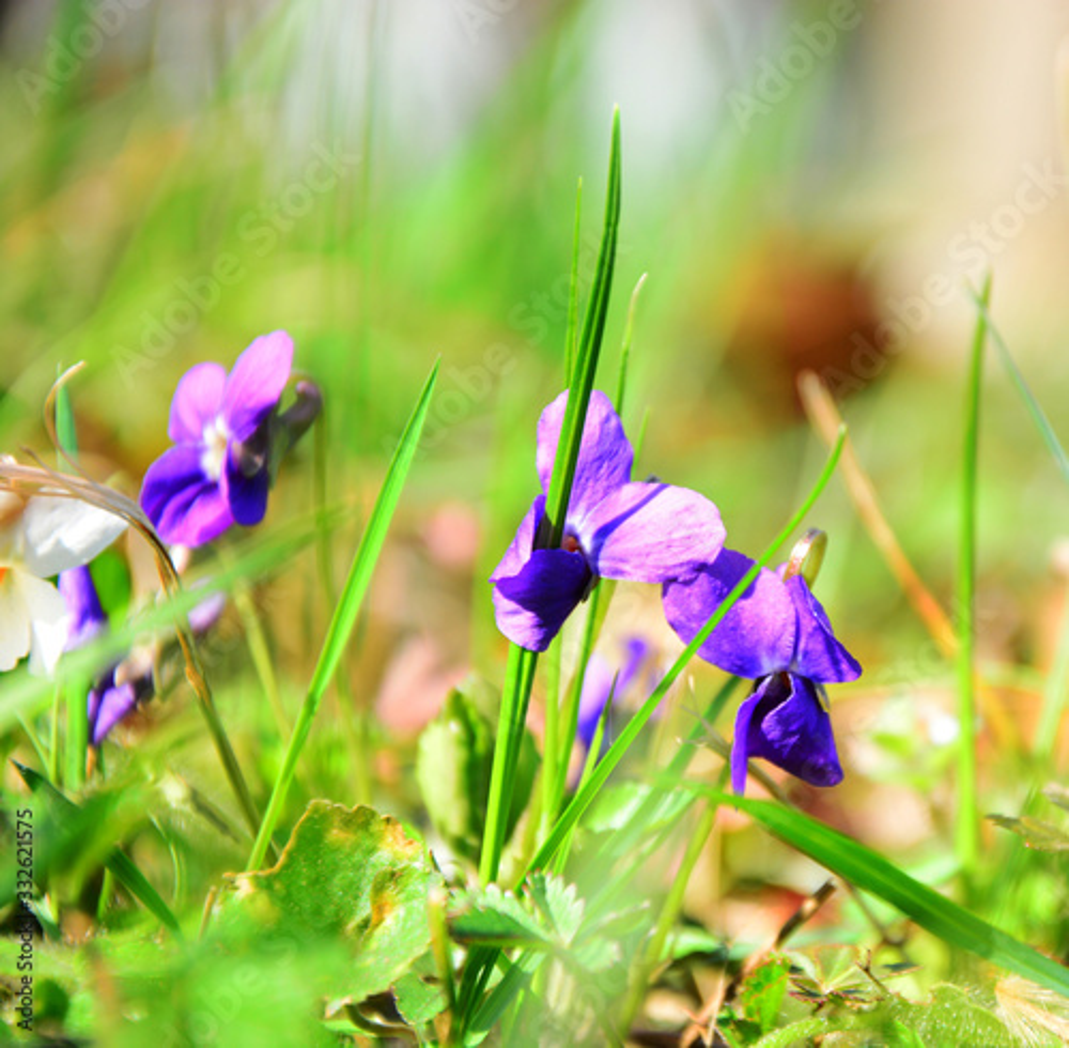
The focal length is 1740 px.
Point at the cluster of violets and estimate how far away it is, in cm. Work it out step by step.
Location: (691, 593)
Opposite edges: (537, 469), (841, 768)
Size in the image = √((841 - 537)² + (768 - 469)²) = 426 px
Real size ≈ 3.7 cm
Distance = focal length · real size / size in the image = 1740 · 3.7 / 426 = 15.1 cm
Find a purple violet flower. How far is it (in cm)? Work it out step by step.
Location: (597, 531)
Opposite edges: (499, 627), (665, 484)
Size in the image = √((665 - 499)² + (627 - 484)²) = 219 px
Real size ≈ 1.9 cm
Distance = focal length · real size / size in the image = 1740 · 1.9 / 219 = 15.1 cm
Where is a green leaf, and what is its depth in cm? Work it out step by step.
Location: (345, 612)
Opposite edges: (251, 869), (435, 364)
Size in the image = √((435 - 251)² + (869 - 364)²) = 537 px
Real size ≈ 4.9 cm
Distance = focal length · real size / size in the image = 1740 · 4.9 / 537 = 15.9 cm
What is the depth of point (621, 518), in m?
0.153
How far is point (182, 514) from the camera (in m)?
0.171
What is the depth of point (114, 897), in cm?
16.6
